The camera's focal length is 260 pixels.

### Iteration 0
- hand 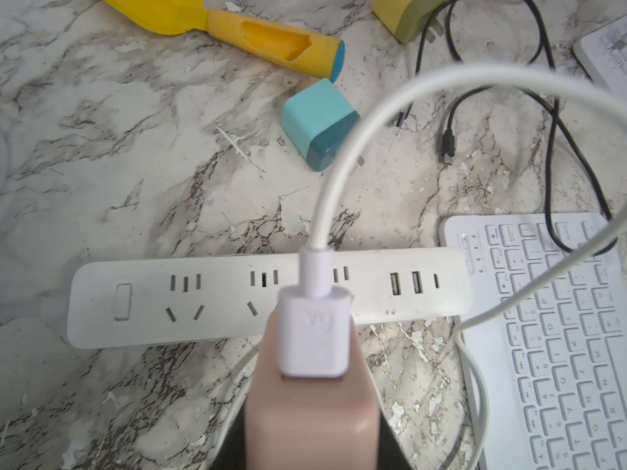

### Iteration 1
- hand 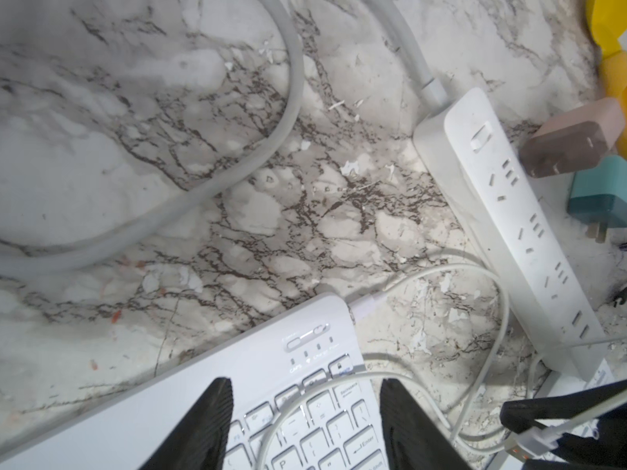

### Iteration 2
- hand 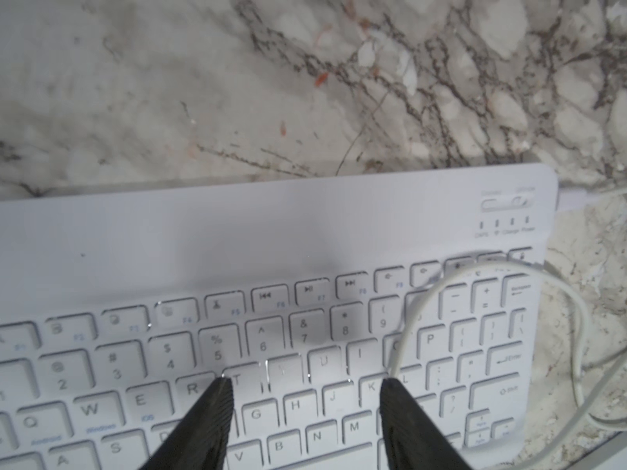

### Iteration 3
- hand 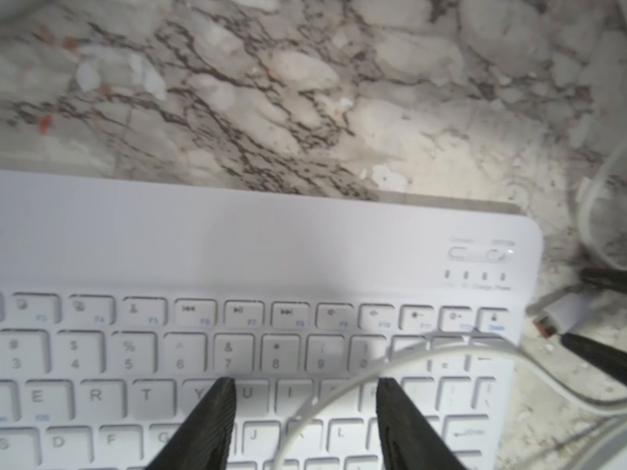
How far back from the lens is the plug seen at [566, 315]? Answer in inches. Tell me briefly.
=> About 4.9 in.
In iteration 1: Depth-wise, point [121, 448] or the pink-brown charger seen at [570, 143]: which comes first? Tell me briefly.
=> Point [121, 448] is closer to the camera.
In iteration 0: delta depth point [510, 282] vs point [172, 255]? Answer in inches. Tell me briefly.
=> by 1.4 in
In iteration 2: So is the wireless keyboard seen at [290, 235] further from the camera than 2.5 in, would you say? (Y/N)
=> Y.
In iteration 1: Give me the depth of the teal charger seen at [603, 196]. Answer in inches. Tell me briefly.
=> The depth is 8.4 in.
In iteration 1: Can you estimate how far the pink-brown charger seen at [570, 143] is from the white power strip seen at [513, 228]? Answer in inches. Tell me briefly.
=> It comes to 2.7 in.
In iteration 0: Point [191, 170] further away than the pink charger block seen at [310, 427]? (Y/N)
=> Y.
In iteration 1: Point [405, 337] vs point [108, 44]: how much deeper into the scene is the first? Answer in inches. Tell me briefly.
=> I'd say 2.3 in.
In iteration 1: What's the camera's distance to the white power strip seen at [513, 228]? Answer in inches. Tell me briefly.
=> 6.8 in, roughly.
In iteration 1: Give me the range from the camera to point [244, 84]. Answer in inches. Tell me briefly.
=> 5.4 in from the camera.
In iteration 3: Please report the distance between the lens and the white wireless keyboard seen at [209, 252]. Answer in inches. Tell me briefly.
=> About 3.6 in from the camera.
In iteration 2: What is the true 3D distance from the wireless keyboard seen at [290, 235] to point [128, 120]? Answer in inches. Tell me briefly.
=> Somewhere around 2.6 in.
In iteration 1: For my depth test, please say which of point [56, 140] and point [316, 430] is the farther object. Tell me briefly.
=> Point [316, 430] is the more distant one.
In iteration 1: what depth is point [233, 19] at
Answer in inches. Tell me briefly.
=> Estimated at 5.4 in.
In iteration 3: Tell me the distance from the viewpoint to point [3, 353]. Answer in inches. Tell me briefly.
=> That's 3.3 in.
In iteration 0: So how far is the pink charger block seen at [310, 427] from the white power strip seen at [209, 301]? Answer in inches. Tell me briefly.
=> My estimate is 4.1 in.
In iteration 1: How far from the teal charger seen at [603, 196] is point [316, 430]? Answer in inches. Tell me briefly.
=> About 10.5 in apart.
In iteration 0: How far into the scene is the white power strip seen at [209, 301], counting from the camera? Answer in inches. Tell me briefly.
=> I'd say 5.5 in.
